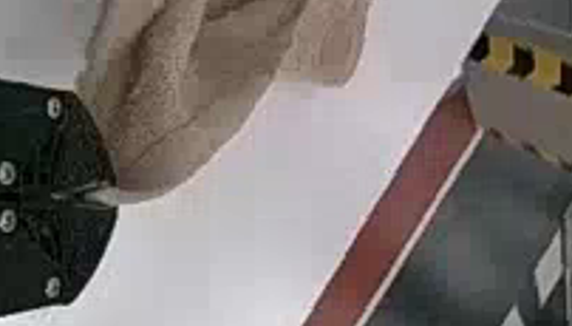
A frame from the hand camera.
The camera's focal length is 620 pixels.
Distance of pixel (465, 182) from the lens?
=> About 11 ft.
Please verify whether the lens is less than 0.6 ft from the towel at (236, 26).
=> No.
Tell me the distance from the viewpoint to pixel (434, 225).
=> About 11 ft.
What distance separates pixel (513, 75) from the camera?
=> About 8 ft.
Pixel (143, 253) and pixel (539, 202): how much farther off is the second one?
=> About 15 ft.
